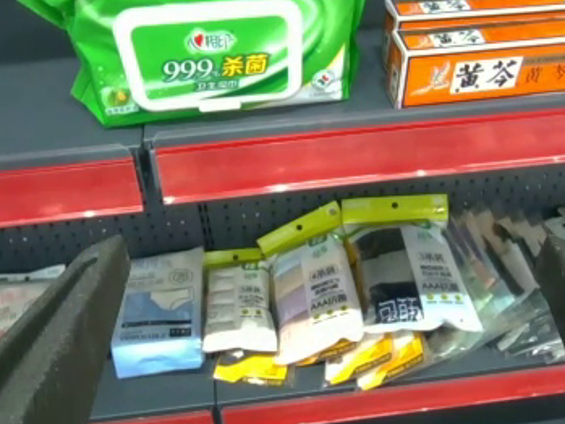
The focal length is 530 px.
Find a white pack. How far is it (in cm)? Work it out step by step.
Pixel: (238, 321)
Opposite edges: (206, 301), (269, 301)
Size in pixels = 269 - 206 = 63 px
Physical size ≈ 8.7 cm
Distance = focal length × physical size / size in pixels = 530 × 8.7 / 63 = 73.2 cm
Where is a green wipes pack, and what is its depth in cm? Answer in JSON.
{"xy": [191, 47], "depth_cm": 33.2}
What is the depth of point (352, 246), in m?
0.742
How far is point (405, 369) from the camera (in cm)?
66.5
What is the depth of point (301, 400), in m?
0.681
